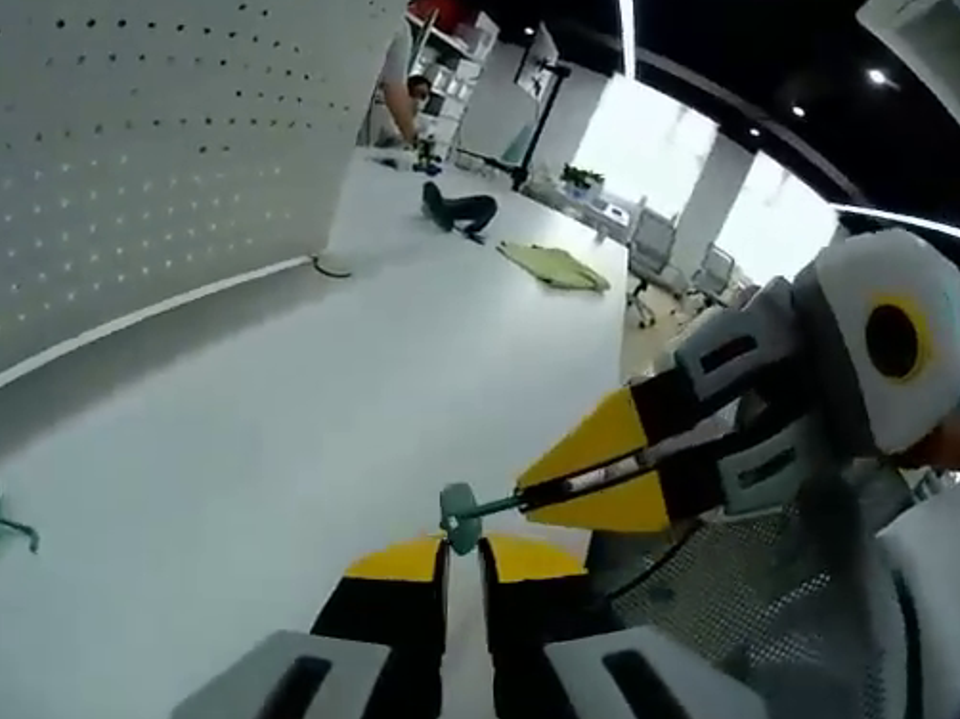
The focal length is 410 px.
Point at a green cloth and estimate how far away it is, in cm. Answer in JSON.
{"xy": [551, 266], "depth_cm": 84.8}
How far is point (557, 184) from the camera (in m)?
3.37
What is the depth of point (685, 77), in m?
3.48
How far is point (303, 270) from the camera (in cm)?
47.3
